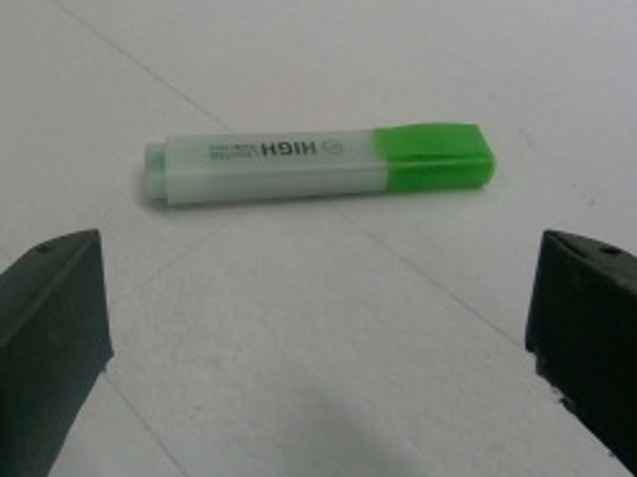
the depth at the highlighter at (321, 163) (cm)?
Roughly 18.8 cm
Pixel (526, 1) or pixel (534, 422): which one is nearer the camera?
Pixel (534, 422)
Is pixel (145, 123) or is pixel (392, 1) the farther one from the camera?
Pixel (392, 1)
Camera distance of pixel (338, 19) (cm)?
Roughly 27.0 cm
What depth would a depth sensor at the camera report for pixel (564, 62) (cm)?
Roughly 26.4 cm
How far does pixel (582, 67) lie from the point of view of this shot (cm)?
Roughly 26.3 cm
